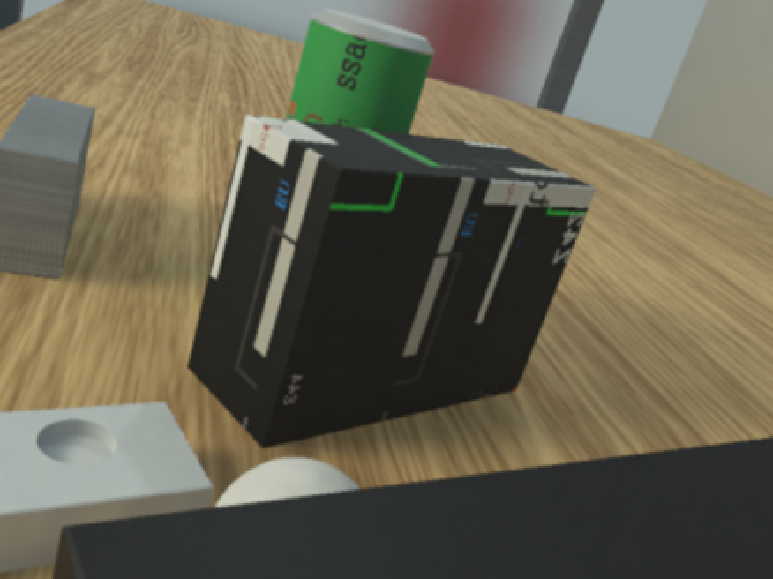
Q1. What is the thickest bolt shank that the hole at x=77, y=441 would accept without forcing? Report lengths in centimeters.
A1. 2.0

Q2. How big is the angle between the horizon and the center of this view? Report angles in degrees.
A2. 21

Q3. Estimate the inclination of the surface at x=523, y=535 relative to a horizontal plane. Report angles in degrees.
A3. 0

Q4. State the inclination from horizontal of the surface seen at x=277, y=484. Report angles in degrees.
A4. 24

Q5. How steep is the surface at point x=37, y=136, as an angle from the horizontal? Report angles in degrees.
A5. 0

